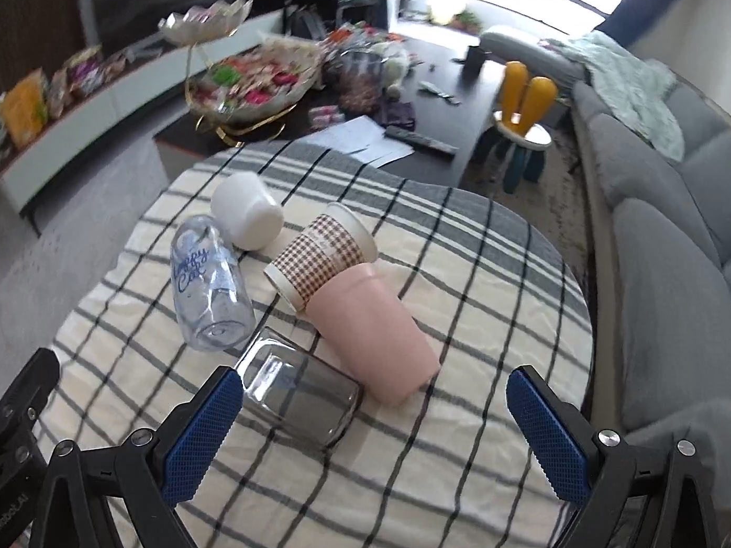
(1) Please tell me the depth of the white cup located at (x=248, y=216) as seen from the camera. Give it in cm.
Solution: 29.9 centimeters.
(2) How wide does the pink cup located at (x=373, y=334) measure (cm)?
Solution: 6.5 centimeters.
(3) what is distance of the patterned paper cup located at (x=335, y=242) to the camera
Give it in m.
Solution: 0.284 meters.
